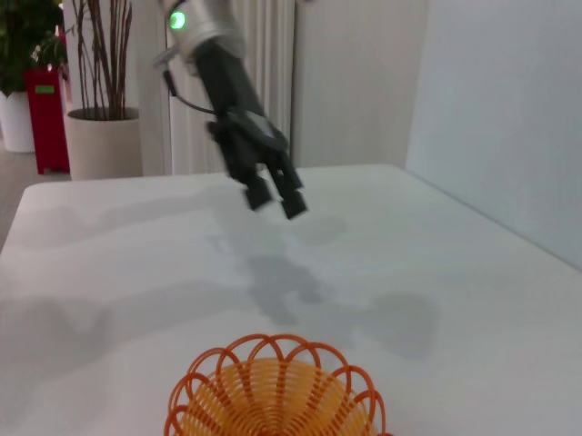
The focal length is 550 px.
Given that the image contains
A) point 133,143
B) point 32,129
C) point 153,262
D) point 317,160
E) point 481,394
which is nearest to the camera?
point 481,394

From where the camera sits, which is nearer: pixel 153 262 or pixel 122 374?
pixel 122 374

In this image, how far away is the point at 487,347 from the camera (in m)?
0.460

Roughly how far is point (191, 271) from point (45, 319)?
0.145m

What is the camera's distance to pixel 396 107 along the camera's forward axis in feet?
3.368

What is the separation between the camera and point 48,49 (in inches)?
111.45

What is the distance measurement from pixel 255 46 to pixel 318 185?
0.734 metres

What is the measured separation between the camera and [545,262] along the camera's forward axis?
2.056 feet

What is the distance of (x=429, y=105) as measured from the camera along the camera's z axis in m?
0.891

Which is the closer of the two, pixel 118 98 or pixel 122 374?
pixel 122 374

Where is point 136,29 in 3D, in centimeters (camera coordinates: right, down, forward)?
(-45.8, -54.4, 159.1)

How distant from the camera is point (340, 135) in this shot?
1289 mm

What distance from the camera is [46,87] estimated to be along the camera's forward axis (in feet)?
9.719

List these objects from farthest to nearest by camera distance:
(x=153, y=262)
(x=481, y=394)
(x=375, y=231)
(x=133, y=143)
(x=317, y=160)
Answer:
(x=133, y=143), (x=317, y=160), (x=375, y=231), (x=153, y=262), (x=481, y=394)

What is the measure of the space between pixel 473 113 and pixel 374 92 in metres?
0.352

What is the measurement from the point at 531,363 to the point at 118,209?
53.0cm

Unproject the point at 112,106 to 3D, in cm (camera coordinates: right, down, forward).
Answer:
(-80.2, -48.9, 241.4)

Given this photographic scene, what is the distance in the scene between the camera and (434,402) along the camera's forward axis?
1.284ft

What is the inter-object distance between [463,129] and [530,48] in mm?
160

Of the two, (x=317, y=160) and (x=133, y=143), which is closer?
(x=317, y=160)

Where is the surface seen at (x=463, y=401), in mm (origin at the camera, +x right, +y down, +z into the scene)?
(118, 130, 393)

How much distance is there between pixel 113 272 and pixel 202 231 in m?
0.136

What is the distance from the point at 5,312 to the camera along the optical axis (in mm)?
487
